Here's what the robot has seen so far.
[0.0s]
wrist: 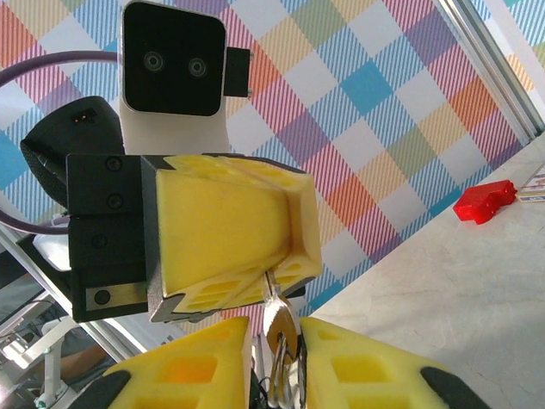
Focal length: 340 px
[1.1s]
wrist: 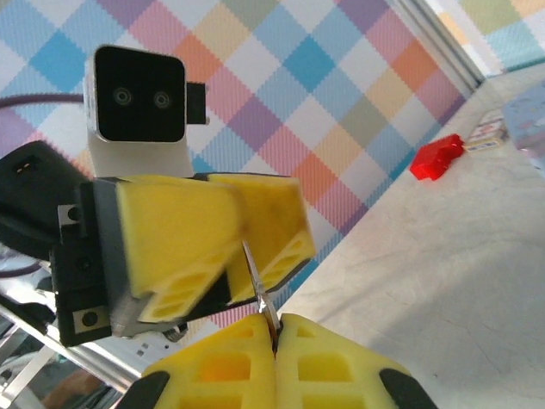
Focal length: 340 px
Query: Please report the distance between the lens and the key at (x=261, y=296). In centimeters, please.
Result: Around 9.1 cm
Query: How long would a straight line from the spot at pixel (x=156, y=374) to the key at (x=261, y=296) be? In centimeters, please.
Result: Around 3.5 cm
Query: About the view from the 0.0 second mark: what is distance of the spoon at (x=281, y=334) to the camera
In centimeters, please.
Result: Around 8.6 cm
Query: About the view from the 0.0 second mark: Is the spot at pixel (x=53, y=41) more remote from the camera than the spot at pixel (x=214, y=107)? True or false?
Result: True
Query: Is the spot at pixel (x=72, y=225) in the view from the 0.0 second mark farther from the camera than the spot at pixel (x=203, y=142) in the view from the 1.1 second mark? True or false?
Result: False
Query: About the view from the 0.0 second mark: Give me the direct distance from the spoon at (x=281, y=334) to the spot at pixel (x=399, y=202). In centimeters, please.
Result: Around 74.0 cm
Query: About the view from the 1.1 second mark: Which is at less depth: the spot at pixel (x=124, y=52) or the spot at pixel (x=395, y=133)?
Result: The spot at pixel (x=124, y=52)
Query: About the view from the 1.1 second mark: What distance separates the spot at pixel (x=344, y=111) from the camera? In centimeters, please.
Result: Around 75.3 cm
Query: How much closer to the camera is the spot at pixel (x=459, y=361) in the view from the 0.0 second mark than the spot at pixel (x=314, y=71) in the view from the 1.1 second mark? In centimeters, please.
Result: 33.6 cm
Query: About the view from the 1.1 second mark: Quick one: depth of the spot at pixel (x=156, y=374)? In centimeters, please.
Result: Around 6.2 cm
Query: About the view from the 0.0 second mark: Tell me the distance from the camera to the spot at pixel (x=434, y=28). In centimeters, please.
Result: Around 72.5 cm
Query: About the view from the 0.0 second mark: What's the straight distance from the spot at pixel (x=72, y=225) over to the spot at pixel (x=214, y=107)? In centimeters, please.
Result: Around 7.7 cm
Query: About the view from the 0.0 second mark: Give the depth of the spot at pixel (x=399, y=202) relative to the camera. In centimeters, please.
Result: Around 76.8 cm
